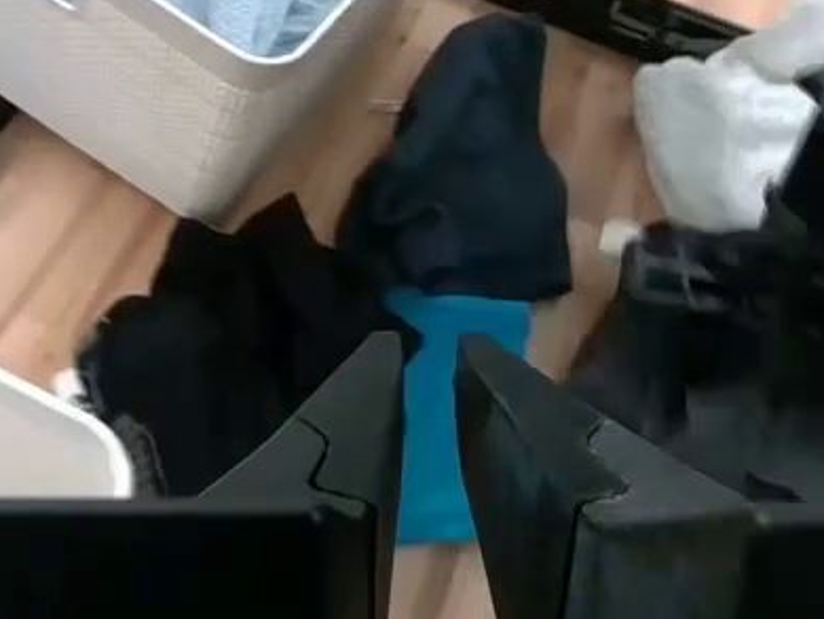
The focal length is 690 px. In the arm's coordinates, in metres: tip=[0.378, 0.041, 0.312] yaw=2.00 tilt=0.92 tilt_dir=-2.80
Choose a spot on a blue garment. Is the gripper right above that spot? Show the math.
Blue garment: at (444, 317)
Where the gripper would land: (324, 589)
Gap right in the image: about 0.071 m
Gap up in the image: about 0.161 m
Image right, in the arm's axes = (cos(yaw), sin(yaw)) = (cos(2.00), sin(2.00)) = (-0.416, 0.909)
Image up, in the arm's axes = (-sin(yaw), cos(yaw)) = (-0.909, -0.416)
Move = gap right * image right + gap up * image up = 0.071 * (-0.416, 0.909) + 0.161 * (-0.909, -0.416) = (-0.176, -0.002) m
New position = tip + move = (0.378, 0.041) + (-0.176, -0.002) = (0.202, 0.039) m
Length of the move = sqrt((-0.176)^2 + (-0.002)^2) = 0.176 m
Lined up (within 0.02 m)? 0.176 >= 0.02, so no
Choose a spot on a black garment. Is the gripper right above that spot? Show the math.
Black garment: at (455, 216)
Where the gripper would land: (324, 589)
Gap right in the image: about 0.078 m
Gap up in the image: about 0.228 m
Image right, in the arm's axes = (cos(yaw), sin(yaw)) = (cos(2.00), sin(2.00)) = (-0.416, 0.909)
Image up, in the arm's axes = (-sin(yaw), cos(yaw)) = (-0.909, -0.416)
Move = gap right * image right + gap up * image up = 0.078 * (-0.416, 0.909) + 0.228 * (-0.909, -0.416) = (-0.240, -0.024) m
New position = tip + move = (0.378, 0.041) + (-0.240, -0.024) = (0.138, 0.017) m
Length of the move = sqrt((-0.240)^2 + (-0.024)^2) = 0.241 m
Lined up (within 0.02 m)? 0.241 >= 0.02, so no
